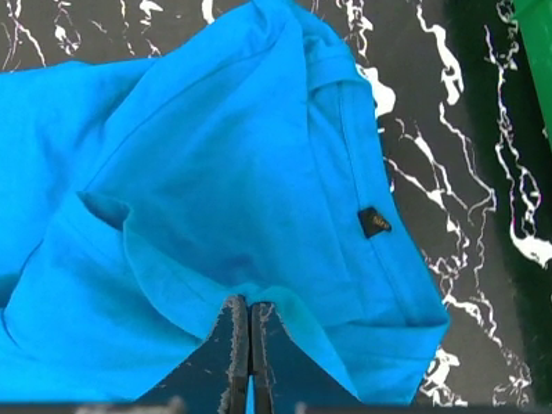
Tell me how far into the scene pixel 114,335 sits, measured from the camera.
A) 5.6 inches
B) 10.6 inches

B

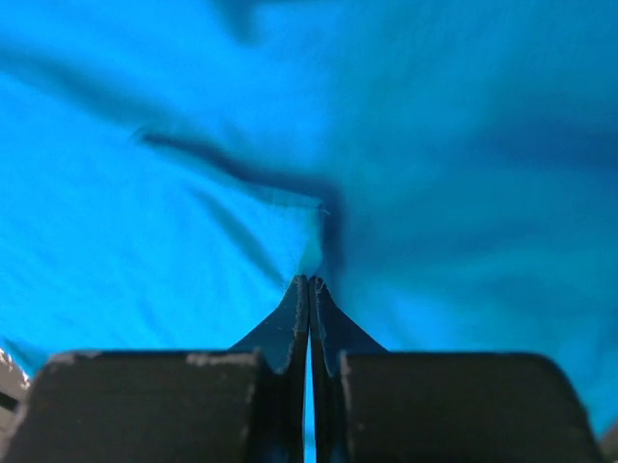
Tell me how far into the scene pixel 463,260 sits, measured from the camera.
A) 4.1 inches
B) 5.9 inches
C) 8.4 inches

B

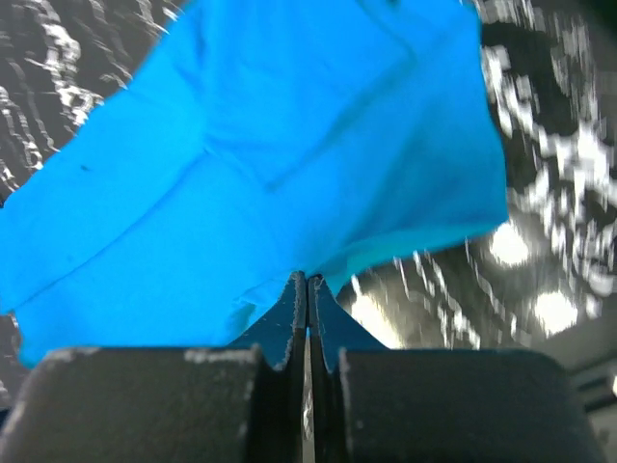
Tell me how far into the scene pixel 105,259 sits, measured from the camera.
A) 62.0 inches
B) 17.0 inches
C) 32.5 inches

B

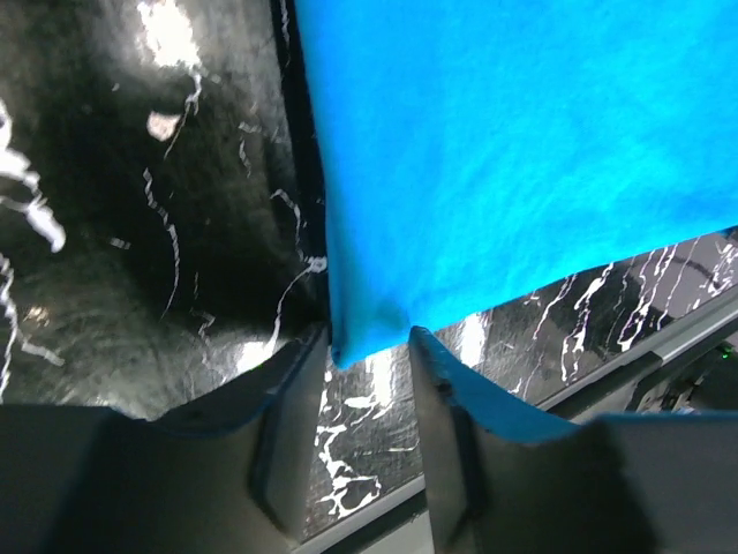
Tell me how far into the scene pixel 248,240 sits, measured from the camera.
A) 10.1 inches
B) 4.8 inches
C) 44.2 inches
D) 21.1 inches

B

